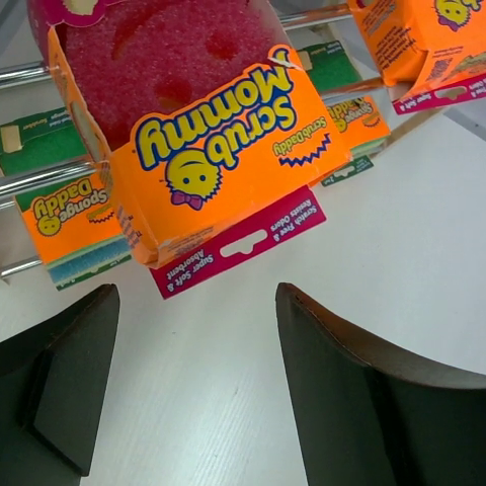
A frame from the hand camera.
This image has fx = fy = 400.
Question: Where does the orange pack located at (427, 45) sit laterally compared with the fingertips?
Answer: Measured left/right from the fingertips, the orange pack located at (427, 45) sits 12.7 cm right.

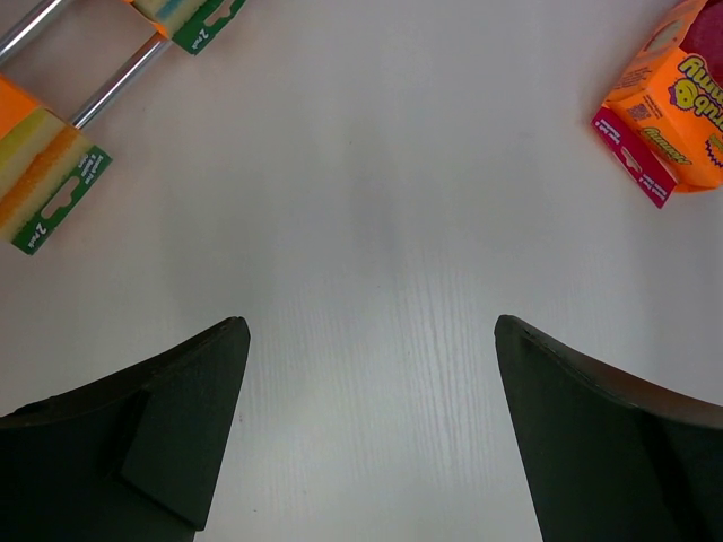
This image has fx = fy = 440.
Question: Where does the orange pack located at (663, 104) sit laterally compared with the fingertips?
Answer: Measured left/right from the fingertips, the orange pack located at (663, 104) sits 21.2 cm right.

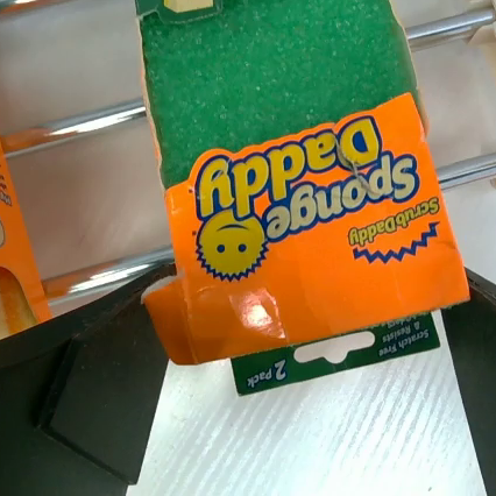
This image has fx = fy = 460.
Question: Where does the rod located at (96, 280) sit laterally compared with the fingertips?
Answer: Measured left/right from the fingertips, the rod located at (96, 280) sits 7.4 cm left.

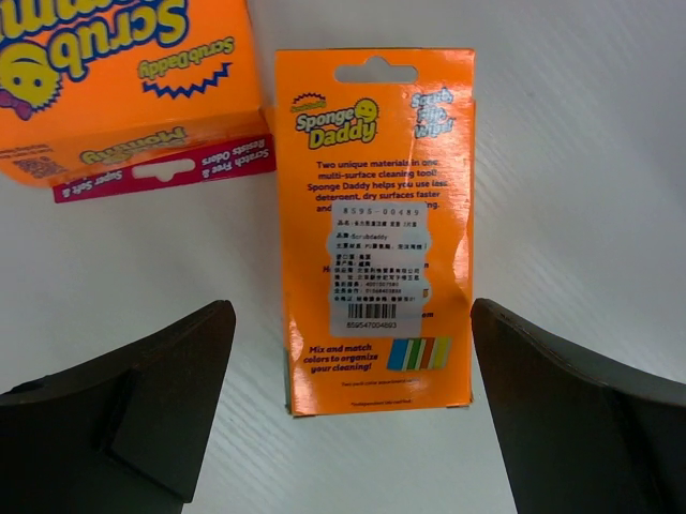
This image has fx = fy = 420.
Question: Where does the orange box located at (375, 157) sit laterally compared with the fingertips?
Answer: Measured left/right from the fingertips, the orange box located at (375, 157) sits 0.8 cm right.

